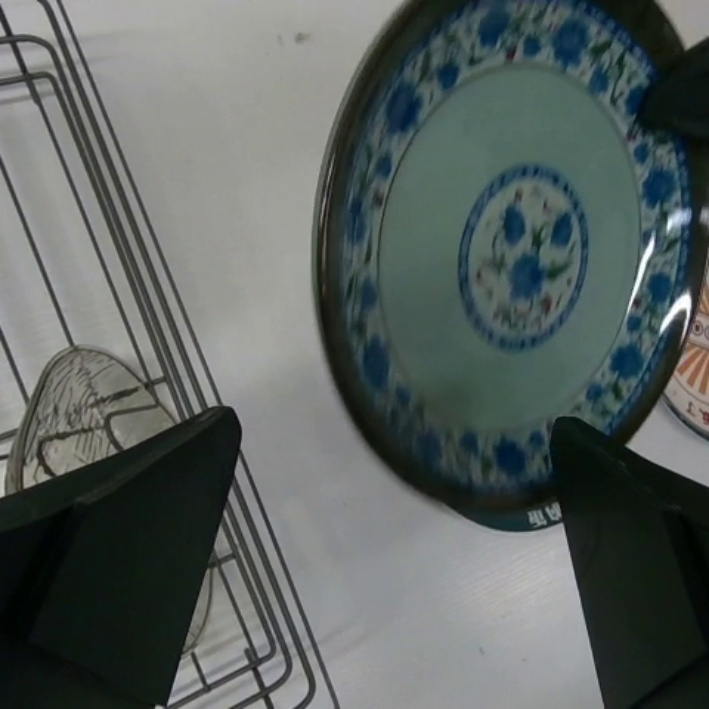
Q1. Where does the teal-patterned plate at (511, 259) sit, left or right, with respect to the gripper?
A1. Right

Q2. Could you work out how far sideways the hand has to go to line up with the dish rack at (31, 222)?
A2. 223 mm left

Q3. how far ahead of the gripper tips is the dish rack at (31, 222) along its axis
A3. 195 mm

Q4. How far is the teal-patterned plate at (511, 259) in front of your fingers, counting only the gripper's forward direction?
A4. 42 mm

